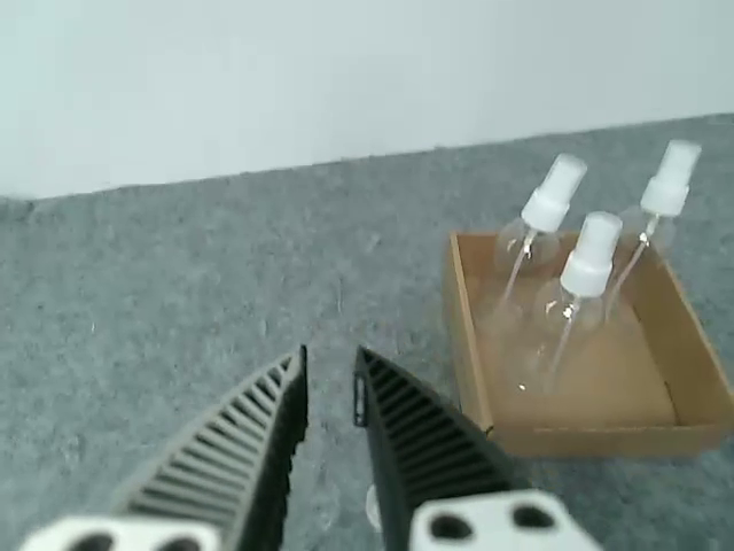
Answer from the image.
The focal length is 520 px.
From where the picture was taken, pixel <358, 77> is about 43.4 cm away.
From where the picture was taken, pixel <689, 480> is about 30.3 cm away.
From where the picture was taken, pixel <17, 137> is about 41.6 cm away.
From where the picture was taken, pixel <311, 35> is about 40.2 cm away.
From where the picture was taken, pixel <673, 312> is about 33.7 cm away.
